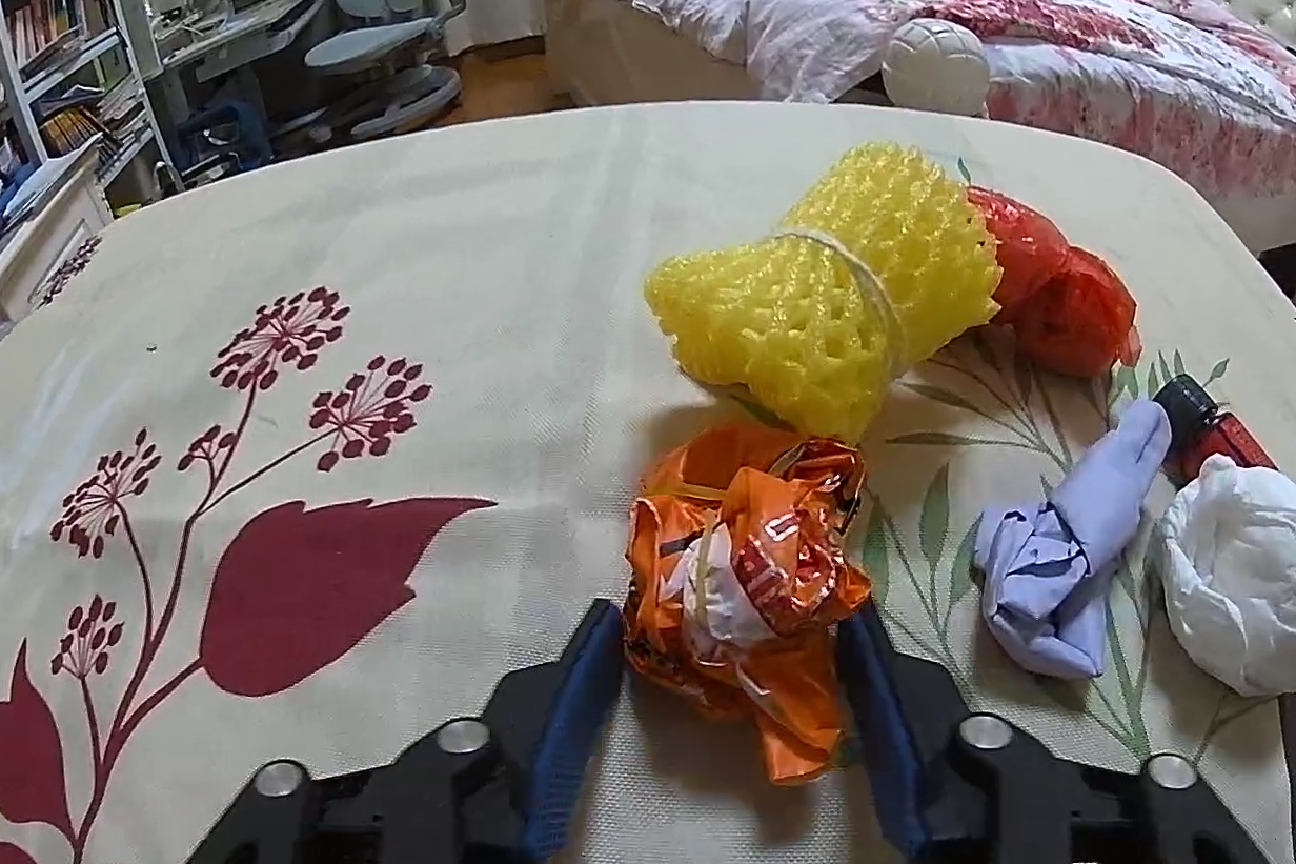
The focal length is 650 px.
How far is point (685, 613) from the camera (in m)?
0.098
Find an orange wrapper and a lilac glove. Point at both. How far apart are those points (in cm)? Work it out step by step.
Orange wrapper: pixel (746, 579), depth ≈ 9.3 cm
Lilac glove: pixel (1044, 560), depth ≈ 11.7 cm
Offset in the image plane ≈ 6.1 cm
Depth offset = 11.7 - 9.3 = 2.4 cm
Straight-line distance = √(offset in the image plane² + depth offset²) = √(6.1² + 2.4²) = 6.6 cm
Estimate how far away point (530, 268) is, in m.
0.208
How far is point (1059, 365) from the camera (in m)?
0.173
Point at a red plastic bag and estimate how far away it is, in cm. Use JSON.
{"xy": [1067, 307], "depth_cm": 15.8}
